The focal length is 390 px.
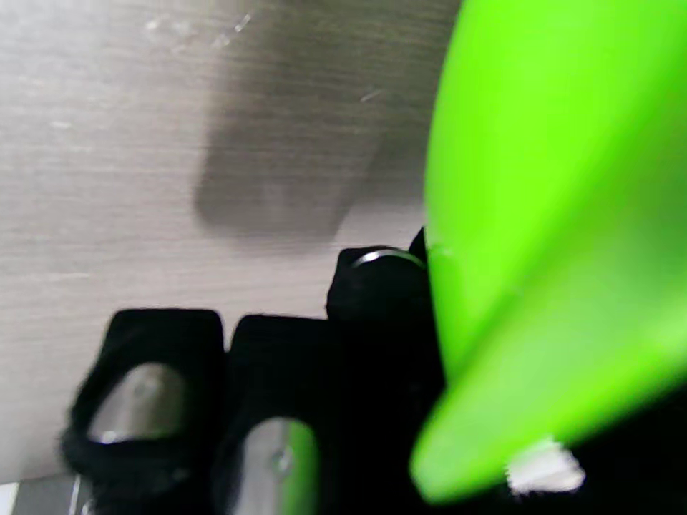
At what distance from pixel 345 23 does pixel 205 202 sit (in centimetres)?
6.2

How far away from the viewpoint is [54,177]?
0.095 m

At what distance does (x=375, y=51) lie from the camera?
0.304ft

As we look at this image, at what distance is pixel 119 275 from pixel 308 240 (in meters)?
0.066

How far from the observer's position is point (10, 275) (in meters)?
0.117

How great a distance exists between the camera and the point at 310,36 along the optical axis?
0.086 metres

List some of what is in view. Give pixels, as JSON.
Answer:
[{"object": "green bowl", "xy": [582, 237]}]

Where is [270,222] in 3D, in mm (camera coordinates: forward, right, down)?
(129, -24, -12)

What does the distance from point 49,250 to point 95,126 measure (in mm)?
49

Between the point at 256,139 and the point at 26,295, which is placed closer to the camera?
the point at 256,139

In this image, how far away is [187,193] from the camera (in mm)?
110

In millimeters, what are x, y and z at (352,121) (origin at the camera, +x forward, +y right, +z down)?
(107, 2, -37)

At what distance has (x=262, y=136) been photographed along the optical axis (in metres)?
0.102

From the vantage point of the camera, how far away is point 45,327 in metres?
0.143

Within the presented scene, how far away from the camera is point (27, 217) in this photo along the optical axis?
0.102m

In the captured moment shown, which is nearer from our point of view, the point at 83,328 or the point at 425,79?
the point at 425,79

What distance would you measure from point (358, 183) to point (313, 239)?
0.029 metres

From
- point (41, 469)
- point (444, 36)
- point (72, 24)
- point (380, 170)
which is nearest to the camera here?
point (72, 24)
